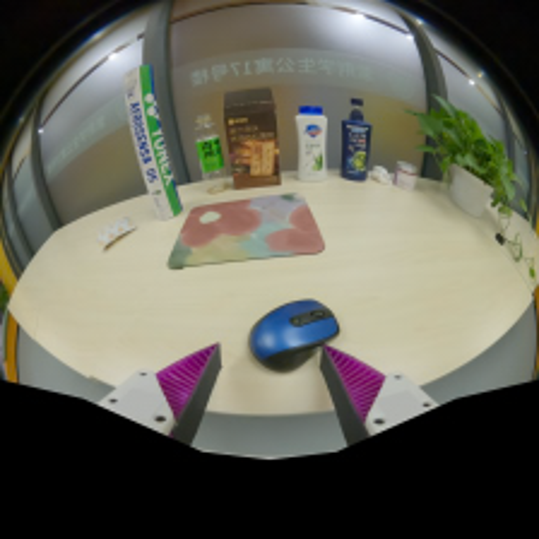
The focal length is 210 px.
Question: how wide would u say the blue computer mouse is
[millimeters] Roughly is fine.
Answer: About 56 millimetres across.

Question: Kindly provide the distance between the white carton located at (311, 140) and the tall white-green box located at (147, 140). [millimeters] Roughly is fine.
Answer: Around 365 millimetres.

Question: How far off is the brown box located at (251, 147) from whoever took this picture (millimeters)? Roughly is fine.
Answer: Somewhere near 429 millimetres.

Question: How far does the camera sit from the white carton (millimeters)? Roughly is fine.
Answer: It's roughly 427 millimetres from the lens.

